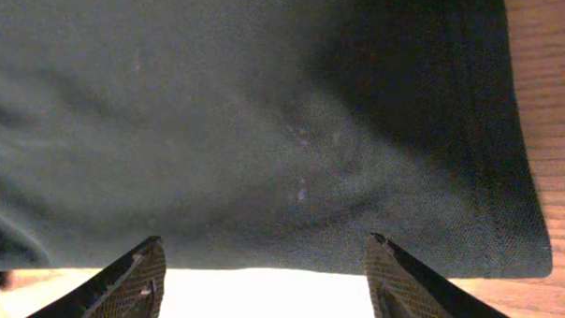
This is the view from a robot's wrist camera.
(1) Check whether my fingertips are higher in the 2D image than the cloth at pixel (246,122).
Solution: no
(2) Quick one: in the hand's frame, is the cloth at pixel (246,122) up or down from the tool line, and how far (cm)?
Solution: up: 2.0
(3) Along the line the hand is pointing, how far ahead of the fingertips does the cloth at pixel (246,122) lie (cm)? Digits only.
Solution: 7.1
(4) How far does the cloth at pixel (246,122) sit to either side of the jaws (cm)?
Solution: left: 0.9
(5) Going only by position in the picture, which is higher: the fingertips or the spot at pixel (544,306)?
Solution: the fingertips
